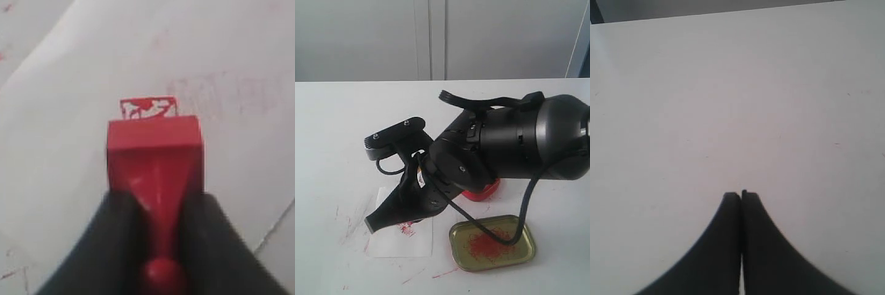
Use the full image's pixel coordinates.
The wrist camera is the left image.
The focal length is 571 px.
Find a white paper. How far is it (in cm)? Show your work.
Position in the image: (191, 50)
Opposite edges: (64, 13), (291, 203)
Apparent span = sqrt((291 - 64)^2 + (203 - 13)^2) = 296 px
Real span ≈ 10.4 cm
Distance from the camera = focal length * real span / apparent span = 571 * 10.4 / 296 = 20.1 cm
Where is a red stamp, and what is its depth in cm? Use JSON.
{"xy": [152, 151], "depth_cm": 11.3}
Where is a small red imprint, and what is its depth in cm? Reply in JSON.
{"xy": [145, 106], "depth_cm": 20.2}
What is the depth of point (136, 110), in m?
0.201
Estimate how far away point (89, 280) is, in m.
0.083
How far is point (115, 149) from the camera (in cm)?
11.4
